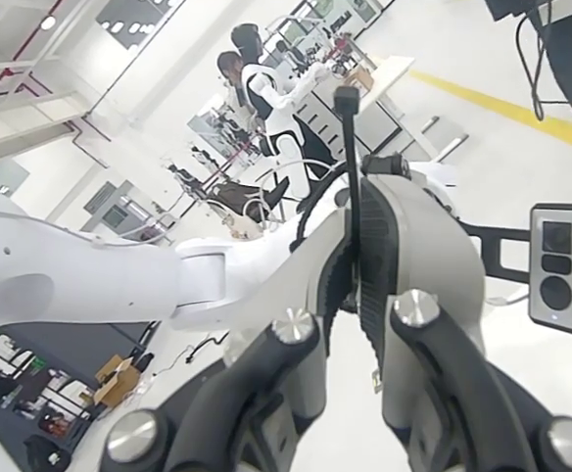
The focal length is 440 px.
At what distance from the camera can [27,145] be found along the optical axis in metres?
6.468

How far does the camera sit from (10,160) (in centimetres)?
659.1

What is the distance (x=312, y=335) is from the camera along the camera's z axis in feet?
0.289

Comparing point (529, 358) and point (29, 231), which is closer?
point (29, 231)

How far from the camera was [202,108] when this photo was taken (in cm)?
671.0

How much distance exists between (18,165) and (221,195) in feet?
13.799

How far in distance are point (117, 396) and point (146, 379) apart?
1.010ft

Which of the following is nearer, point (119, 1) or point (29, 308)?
point (29, 308)

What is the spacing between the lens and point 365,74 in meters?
2.763

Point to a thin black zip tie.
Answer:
[353,153]

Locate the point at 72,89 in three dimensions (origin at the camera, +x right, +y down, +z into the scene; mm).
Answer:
(-3071, -2220, 6907)

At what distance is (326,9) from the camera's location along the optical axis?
6.136 meters

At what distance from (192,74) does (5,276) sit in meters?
6.775

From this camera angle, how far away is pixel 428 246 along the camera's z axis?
0.106 m

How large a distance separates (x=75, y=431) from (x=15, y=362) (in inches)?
33.36

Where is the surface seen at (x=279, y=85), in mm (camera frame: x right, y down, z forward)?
(-15, -978, 2783)

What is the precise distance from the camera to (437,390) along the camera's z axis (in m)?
0.078

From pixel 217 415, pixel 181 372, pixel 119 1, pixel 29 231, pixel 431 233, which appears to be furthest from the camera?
pixel 119 1
